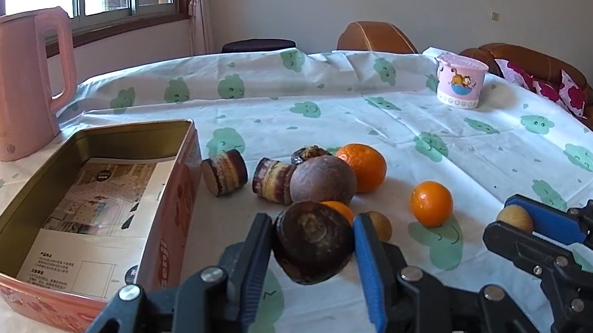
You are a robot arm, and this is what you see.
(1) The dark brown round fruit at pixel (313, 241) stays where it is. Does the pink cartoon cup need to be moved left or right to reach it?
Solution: left
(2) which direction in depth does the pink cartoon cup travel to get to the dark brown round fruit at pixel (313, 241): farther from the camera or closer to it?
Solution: closer
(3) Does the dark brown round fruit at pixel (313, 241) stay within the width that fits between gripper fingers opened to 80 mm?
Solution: Yes
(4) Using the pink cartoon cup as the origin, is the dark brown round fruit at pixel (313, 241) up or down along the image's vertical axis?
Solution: down
